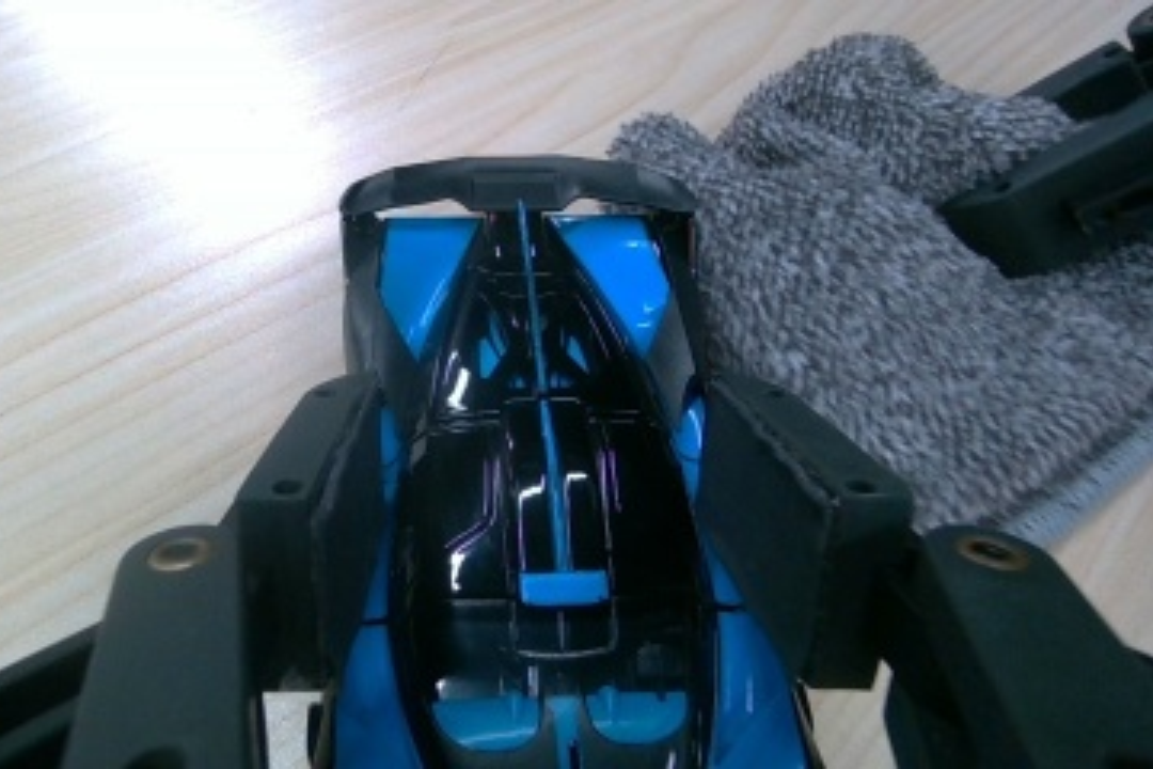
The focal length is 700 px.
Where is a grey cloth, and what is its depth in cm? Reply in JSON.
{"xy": [978, 373], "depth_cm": 14.3}
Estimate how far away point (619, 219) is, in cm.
12.5
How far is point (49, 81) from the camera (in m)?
0.205
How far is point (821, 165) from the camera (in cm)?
15.6
